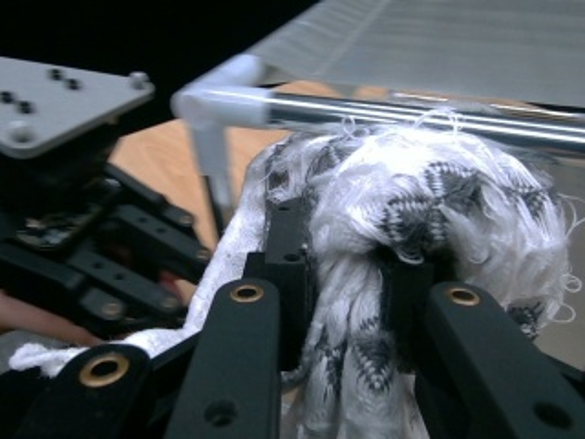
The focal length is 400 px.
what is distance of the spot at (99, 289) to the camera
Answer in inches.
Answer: about 6.4 in
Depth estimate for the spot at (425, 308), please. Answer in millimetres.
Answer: about 77 mm
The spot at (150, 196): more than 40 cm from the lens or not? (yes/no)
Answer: no
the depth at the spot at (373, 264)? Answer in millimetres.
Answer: about 83 mm
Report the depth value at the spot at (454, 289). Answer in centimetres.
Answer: about 7.4 cm
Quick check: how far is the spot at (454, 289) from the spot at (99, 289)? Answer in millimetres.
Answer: about 142 mm
